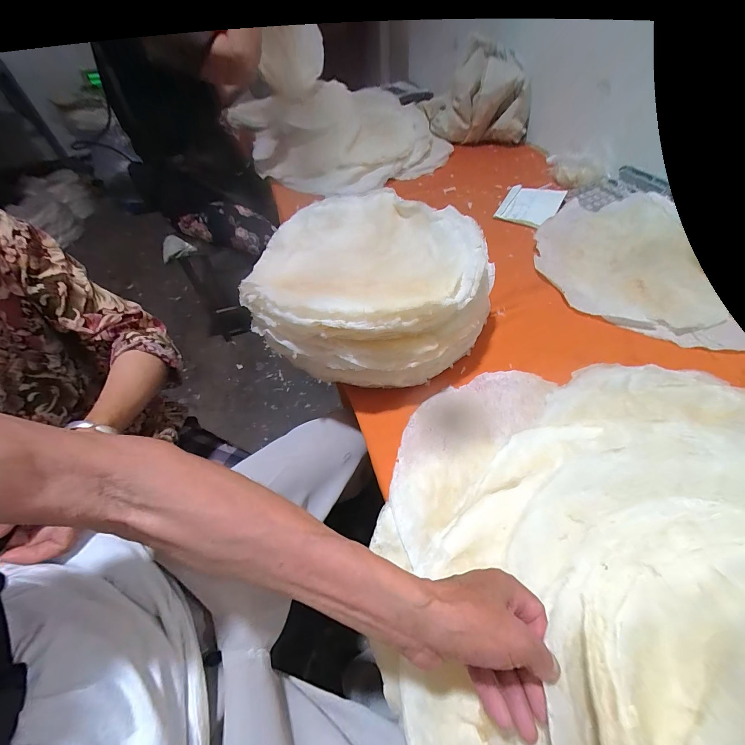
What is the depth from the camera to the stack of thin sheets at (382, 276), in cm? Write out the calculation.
Opposite edges: (238, 288), (492, 288)
True span across the line of sight ~ 41.0 cm
Span in the image = 492 - 238 = 254 px
Focal length ~ 320 px
Distance from the camera = focal length * true span / span in the image = 320 * 41.0 / 254 = 51.7 cm
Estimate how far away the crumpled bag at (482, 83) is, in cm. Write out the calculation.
Opposite edges: (421, 104), (530, 104)
True span across the line of sight ~ 32.2 cm
Span in the image = 530 - 421 = 109 px
Distance from the camera = focal length * true span / span in the image = 320 * 32.2 / 109 = 94.5 cm
